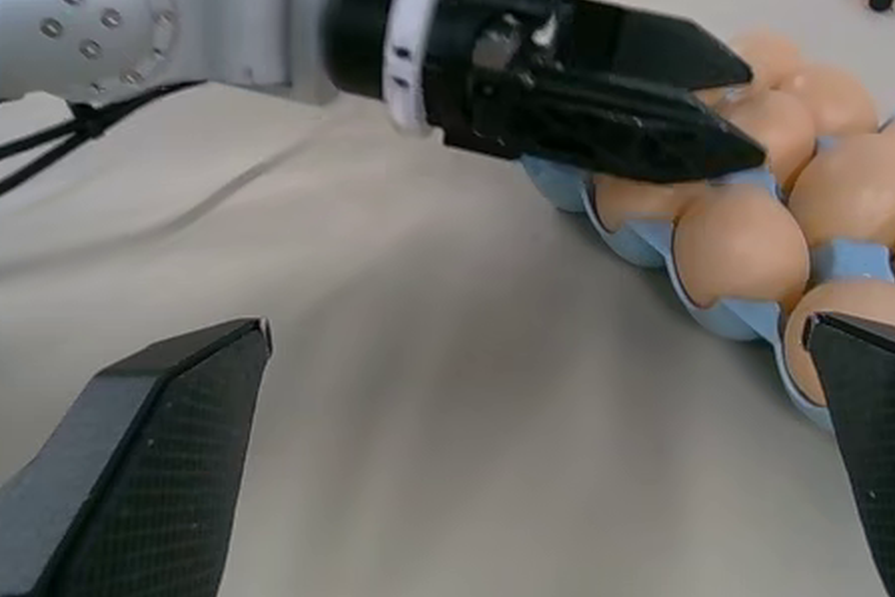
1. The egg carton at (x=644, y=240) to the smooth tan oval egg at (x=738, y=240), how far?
1.3 inches
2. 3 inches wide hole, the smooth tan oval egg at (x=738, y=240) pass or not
yes
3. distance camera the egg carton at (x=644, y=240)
10.4 inches
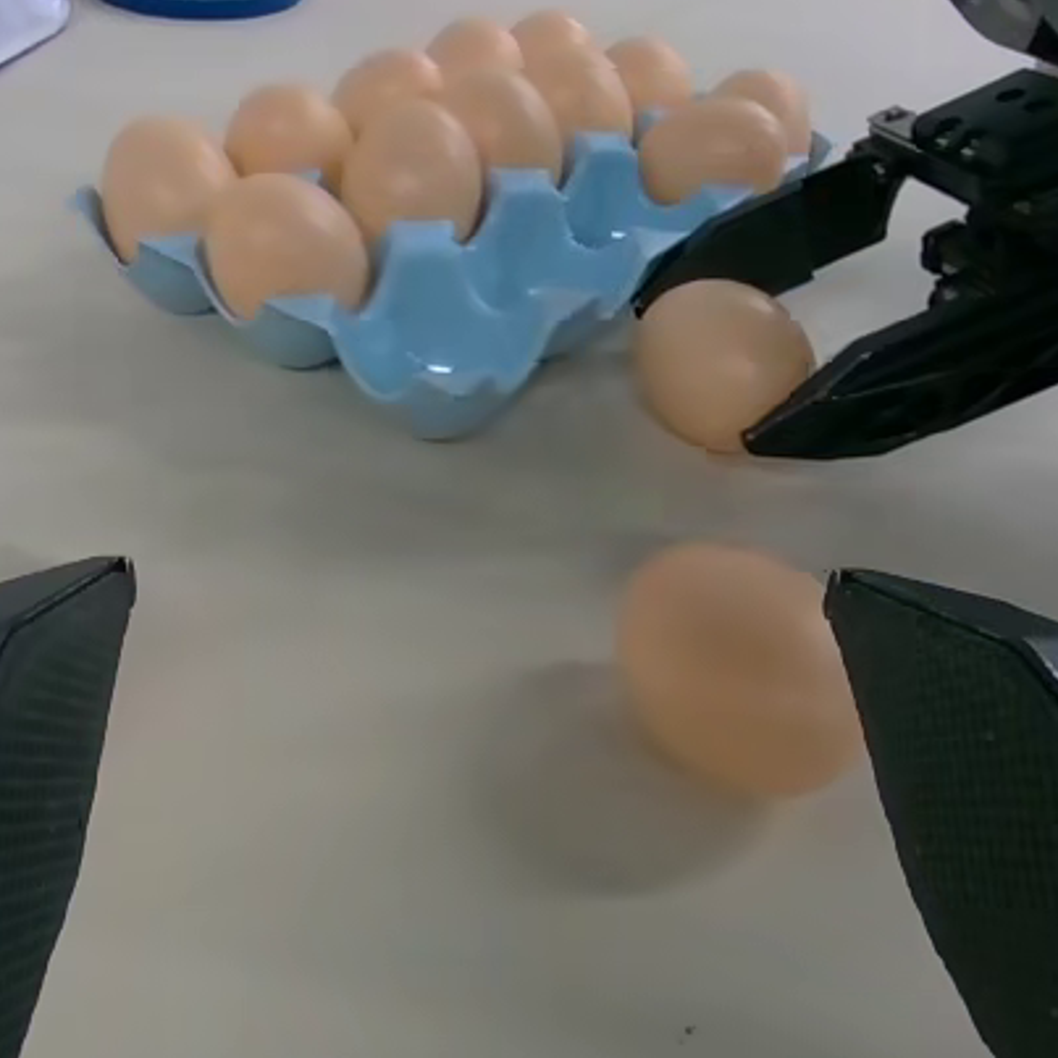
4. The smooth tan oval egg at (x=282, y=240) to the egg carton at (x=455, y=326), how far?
1.8 inches
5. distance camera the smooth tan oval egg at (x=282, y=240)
9.8 inches
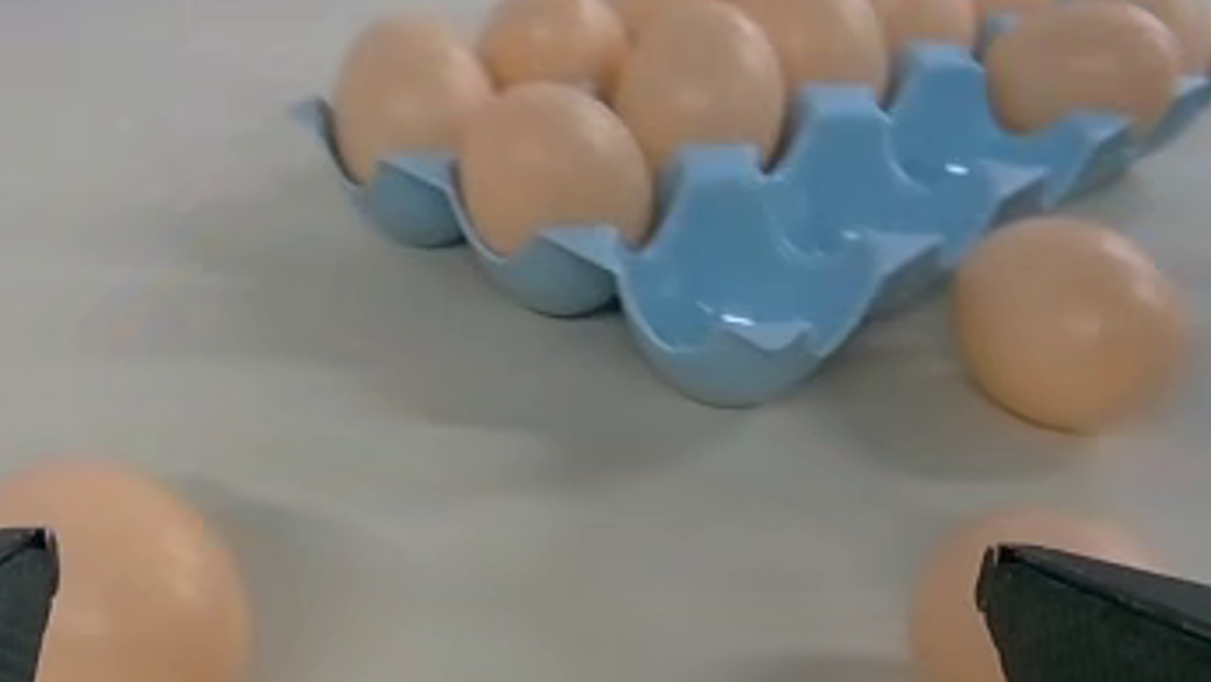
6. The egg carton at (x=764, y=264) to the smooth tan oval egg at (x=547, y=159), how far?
1.9 inches
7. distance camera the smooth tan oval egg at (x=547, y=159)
10.9 inches
